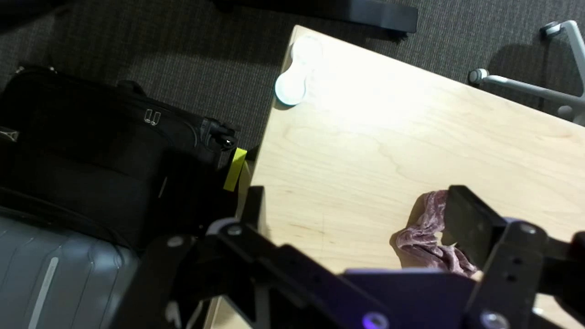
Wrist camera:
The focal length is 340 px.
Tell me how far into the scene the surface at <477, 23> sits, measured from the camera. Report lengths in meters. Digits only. 1.128
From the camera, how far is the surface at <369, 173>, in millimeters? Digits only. 326
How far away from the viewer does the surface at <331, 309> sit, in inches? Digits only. 2.8
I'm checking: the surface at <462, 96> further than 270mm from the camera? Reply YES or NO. YES
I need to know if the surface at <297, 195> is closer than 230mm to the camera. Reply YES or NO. NO
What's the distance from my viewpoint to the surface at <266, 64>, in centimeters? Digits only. 101.9
